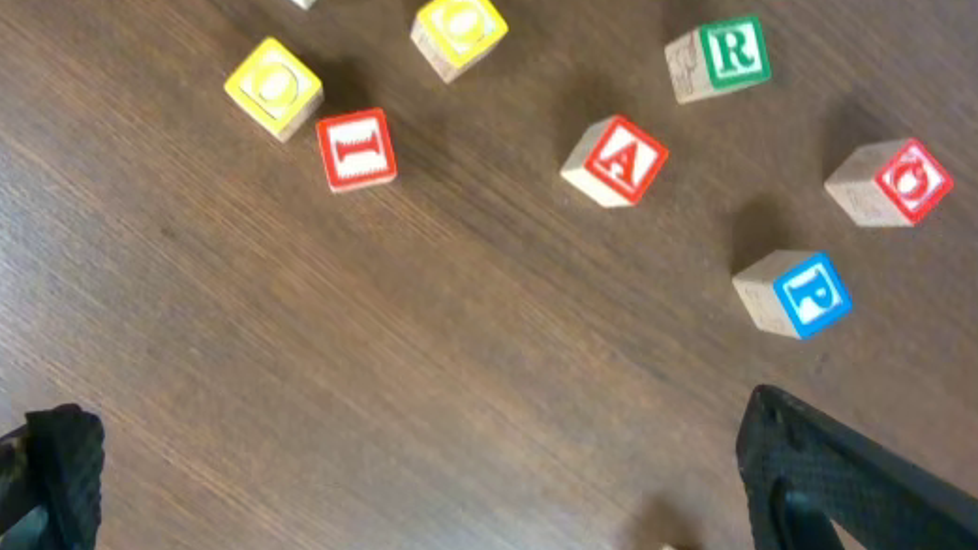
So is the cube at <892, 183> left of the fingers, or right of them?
right
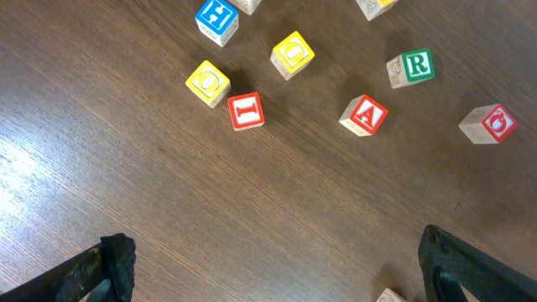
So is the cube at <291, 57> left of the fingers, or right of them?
right
